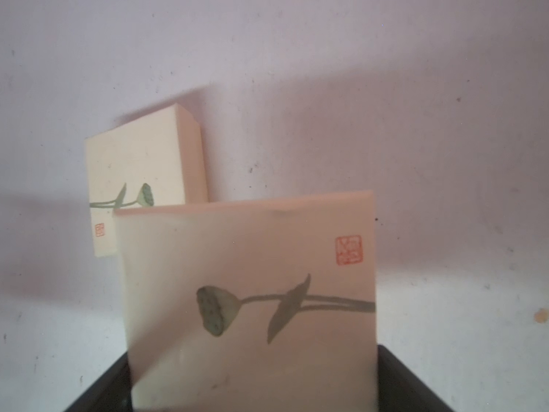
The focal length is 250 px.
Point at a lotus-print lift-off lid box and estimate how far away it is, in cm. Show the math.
Position in the image: (222, 294)
Opposite edges: (125, 323), (375, 315)
Size in the image = √((375 - 125)² + (323 - 315)²) = 250 px
Physical size ≈ 8.9 cm
Depth = focal length × physical size / size in the image = 250 × 8.9 / 250 = 8.9 cm
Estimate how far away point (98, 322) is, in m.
0.233
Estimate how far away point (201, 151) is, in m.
0.195
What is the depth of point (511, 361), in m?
0.142
